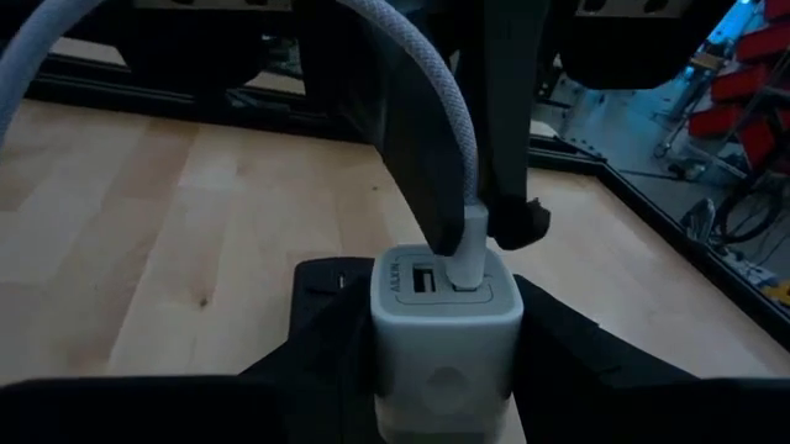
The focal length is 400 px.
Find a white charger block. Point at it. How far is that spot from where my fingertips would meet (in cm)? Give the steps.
Where the fingertips would meet: pixel (435, 293), depth ≈ 10.9 cm
White charger block: pixel (446, 327), depth ≈ 7.9 cm
Ahead = object depth - fingertip depth = 7.9 - 10.9 = -3.0 cm
Right of the fingertips ≈ -0.1 cm
Down from the fingertips ≈ 0.2 cm
Distance = √(ahead² + right² + down²) = √((-3.0)² + (-0.1)² + 0.2²) = 3.0 cm
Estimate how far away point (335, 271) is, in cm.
25.3
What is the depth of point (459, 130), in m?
0.08
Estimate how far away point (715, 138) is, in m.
3.45
